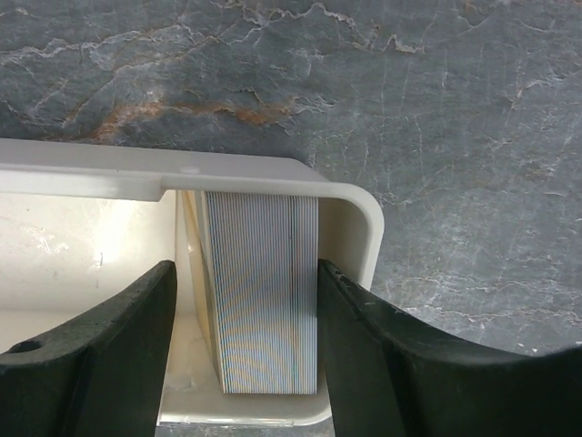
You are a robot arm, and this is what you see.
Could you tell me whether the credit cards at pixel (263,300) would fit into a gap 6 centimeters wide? Yes.
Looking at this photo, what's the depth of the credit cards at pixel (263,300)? 13.6 centimeters.
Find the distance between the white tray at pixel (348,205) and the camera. 12.4 centimeters.
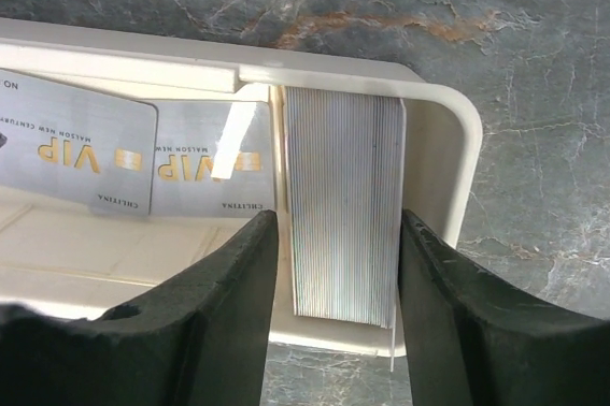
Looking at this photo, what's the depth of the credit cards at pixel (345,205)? 13.7 centimeters.
